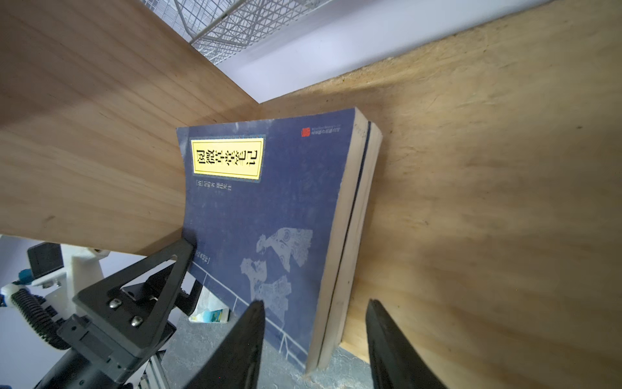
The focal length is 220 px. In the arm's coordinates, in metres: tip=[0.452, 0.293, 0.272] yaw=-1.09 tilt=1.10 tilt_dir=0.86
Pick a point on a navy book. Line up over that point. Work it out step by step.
Navy book: pixel (277, 177)
Where the gripper would land: (356, 313)
Error right in the image ≈ -0.029 m
Error up in the image ≈ 0.075 m
Image right, in the arm's axes = (cos(yaw), sin(yaw)) = (cos(-1.09), sin(-1.09)) = (0.462, -0.887)
Image up, in the arm's axes = (-sin(yaw), cos(yaw)) = (0.887, 0.462)
Move = error right · image right + error up · image up = -0.029 · (0.462, -0.887) + 0.075 · (0.887, 0.462) = (0.053, 0.060) m
New position = tip + move = (0.452, 0.293) + (0.053, 0.060) = (0.505, 0.353) m
Distance to move = √(0.053² + 0.060²) = 0.080 m
Lined up before moving (within 0.02 m)? 0.080 ≥ 0.02, so no
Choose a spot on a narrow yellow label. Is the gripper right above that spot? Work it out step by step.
Narrow yellow label: pixel (232, 158)
Where the gripper would land: (356, 313)
Error right in the image ≈ -0.076 m
Error up in the image ≈ 0.105 m
Image right, in the arm's axes = (cos(yaw), sin(yaw)) = (cos(-1.09), sin(-1.09)) = (0.462, -0.887)
Image up, in the arm's axes = (-sin(yaw), cos(yaw)) = (0.887, 0.462)
Move = error right · image right + error up · image up = -0.076 · (0.462, -0.887) + 0.105 · (0.887, 0.462) = (0.058, 0.116) m
New position = tip + move = (0.452, 0.293) + (0.058, 0.116) = (0.510, 0.409) m
Distance to move = √(0.058² + 0.116²) = 0.130 m
Lined up (within 0.02 m)? 0.130 ≥ 0.02, so no
